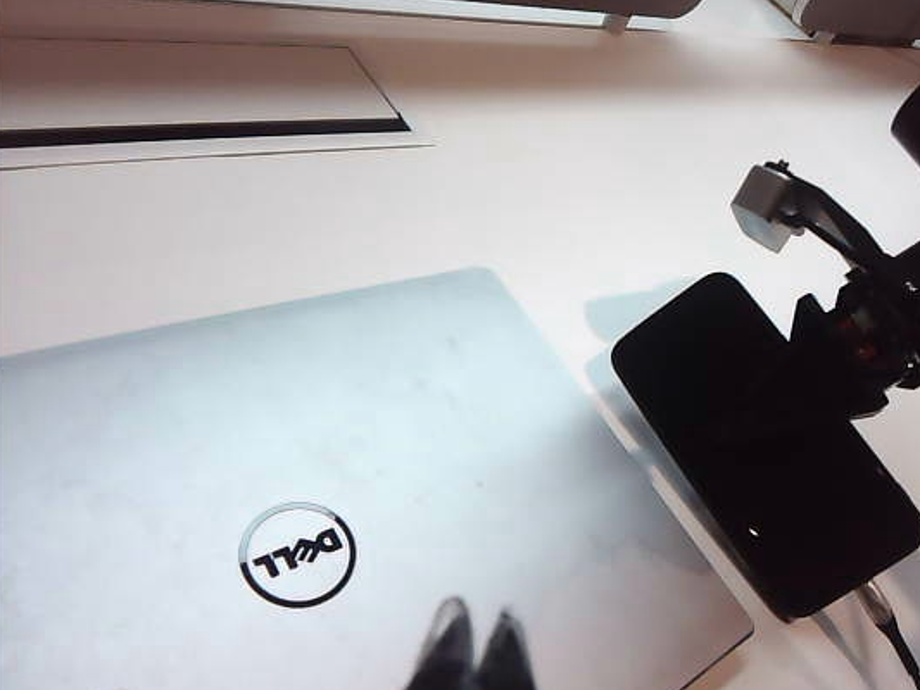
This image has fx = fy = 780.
Q: Would the gripper still be short of the phone located at (767, 440) after advancing 0.43 meters in the direction it points?
A: No
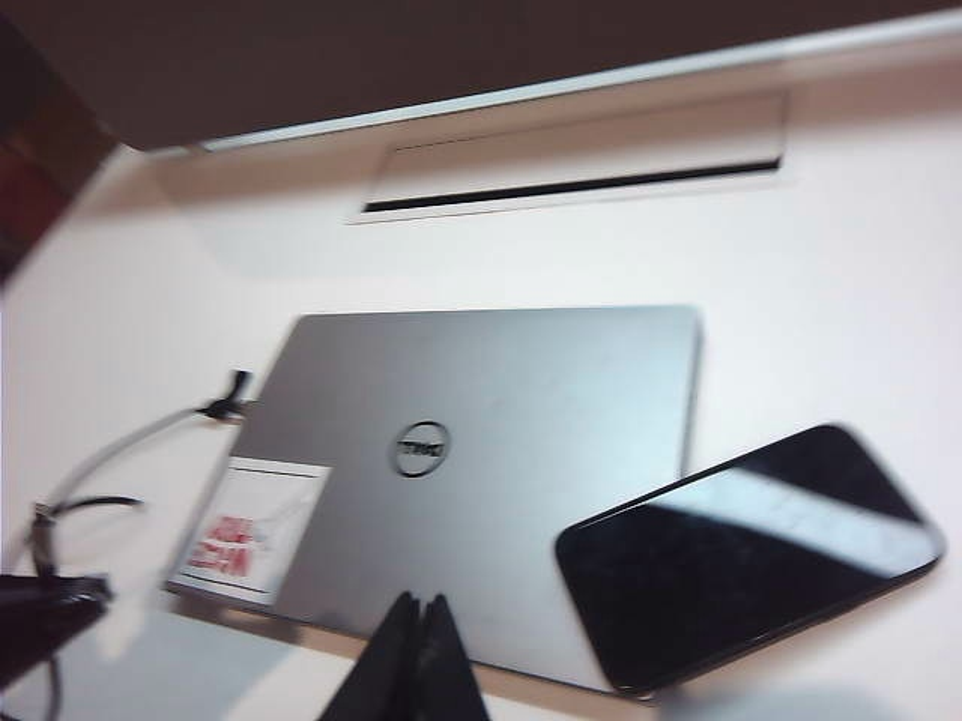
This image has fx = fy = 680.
Q: Would the gripper still be short of the phone after advancing 0.2 meters in the direction it points?
A: No
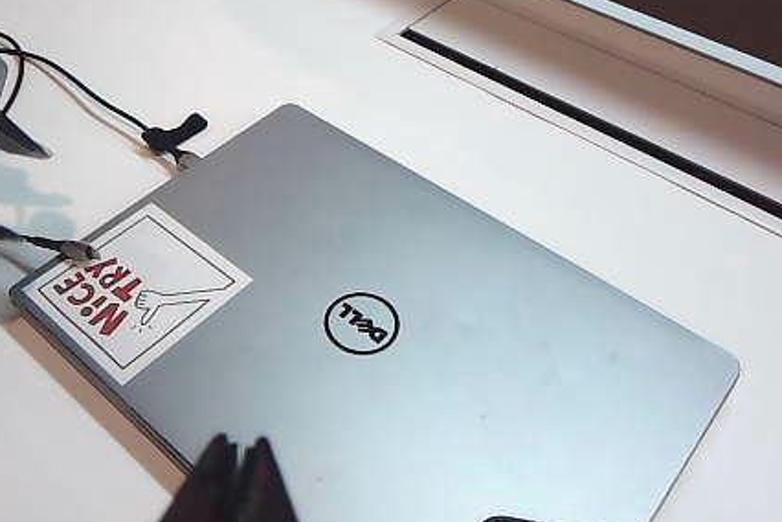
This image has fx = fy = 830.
Q: Would the gripper still be short of the laptop located at (423, 353) after advancing 0.6 meters in the direction it points?
A: No
